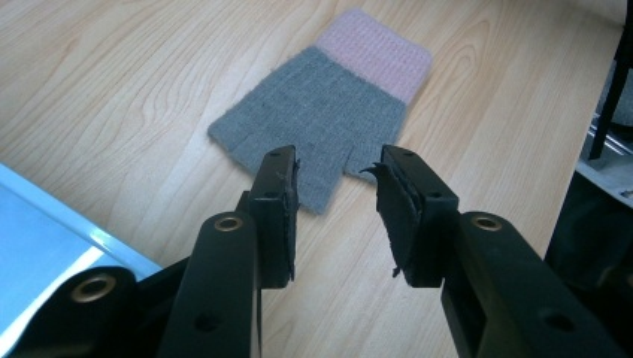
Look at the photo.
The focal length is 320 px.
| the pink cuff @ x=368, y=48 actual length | 78 millimeters |
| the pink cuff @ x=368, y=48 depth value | 235 millimeters |
